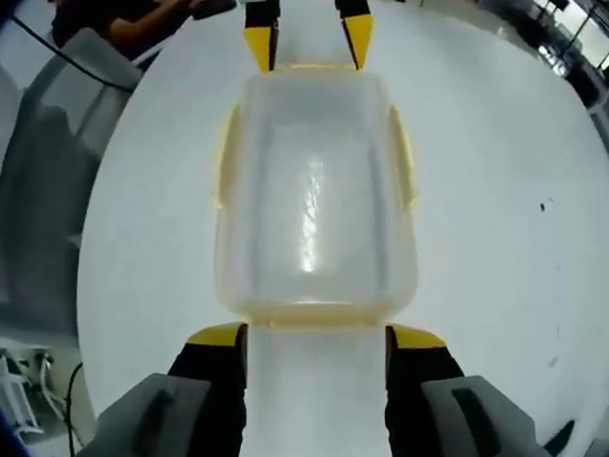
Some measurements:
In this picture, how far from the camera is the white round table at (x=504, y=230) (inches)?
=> 7.2 in
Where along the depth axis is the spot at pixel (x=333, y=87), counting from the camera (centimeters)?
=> 23.1 cm
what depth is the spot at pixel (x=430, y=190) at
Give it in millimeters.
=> 196 mm
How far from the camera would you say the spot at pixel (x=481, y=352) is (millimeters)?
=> 155 mm
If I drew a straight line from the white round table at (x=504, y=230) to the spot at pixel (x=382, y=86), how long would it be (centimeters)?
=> 21.1 cm
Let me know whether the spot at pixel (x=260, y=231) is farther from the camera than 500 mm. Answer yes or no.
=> no
